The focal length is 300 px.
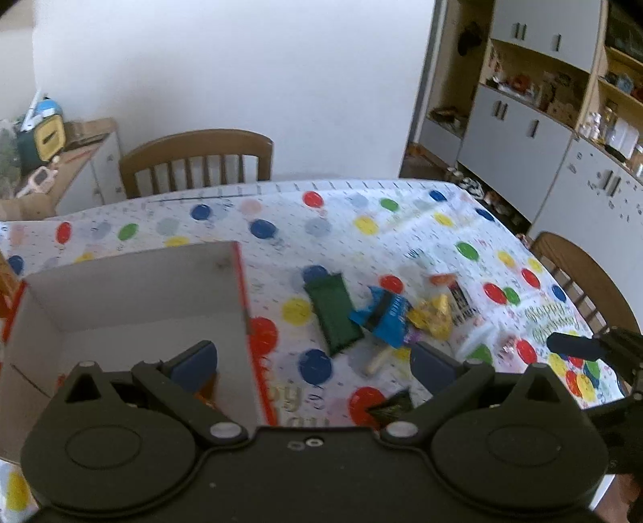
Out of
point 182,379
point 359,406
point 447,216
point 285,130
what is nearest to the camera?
point 182,379

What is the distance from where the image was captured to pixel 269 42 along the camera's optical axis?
2.690 feet

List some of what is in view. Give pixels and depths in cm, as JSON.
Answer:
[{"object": "yellow packet", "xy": [432, 318], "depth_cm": 33.9}, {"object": "blue packet", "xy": [386, 318], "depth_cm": 33.0}, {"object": "green packet", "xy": [334, 314], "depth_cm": 33.1}, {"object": "wooden chair", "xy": [201, 143], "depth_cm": 72.5}, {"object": "cardboard box", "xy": [133, 298], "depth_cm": 29.4}, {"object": "dark packet", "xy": [392, 406], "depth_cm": 26.1}]

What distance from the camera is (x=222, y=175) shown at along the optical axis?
0.82m

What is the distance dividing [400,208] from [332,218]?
0.15m

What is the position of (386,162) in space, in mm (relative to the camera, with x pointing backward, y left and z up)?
(-1337, -334, 532)

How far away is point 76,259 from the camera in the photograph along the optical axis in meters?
0.39

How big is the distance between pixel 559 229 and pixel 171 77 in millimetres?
2295

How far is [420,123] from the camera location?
2644 mm

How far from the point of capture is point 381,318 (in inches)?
13.01

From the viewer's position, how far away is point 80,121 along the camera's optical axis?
2.481ft

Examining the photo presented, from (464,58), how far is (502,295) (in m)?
2.98

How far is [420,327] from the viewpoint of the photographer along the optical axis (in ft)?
1.13

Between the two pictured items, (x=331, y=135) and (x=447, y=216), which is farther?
(x=331, y=135)

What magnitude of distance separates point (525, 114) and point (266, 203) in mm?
2131

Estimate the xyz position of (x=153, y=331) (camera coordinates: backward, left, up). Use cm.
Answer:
(-31.6, 19.3, -6.8)

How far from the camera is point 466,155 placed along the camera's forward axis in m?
2.22

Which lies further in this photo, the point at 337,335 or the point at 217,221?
the point at 217,221
